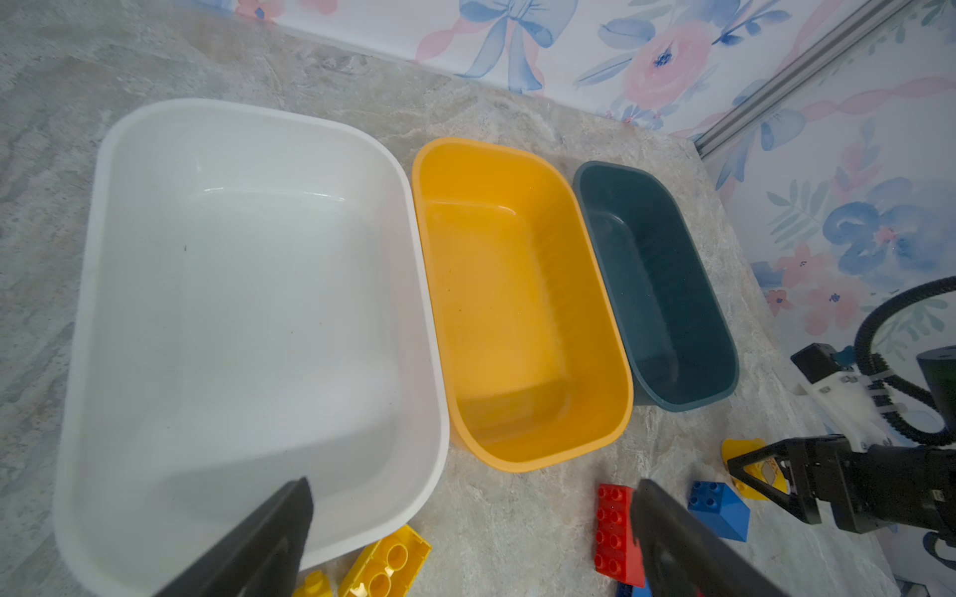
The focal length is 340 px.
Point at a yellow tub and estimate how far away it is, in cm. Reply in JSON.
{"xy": [539, 388], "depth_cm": 30.9}
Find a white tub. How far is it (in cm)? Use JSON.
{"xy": [257, 371], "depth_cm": 22.2}
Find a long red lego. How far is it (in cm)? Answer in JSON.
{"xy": [619, 562], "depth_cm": 26.1}
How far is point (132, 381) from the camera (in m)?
0.173
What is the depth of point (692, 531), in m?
0.071
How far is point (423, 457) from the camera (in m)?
0.205
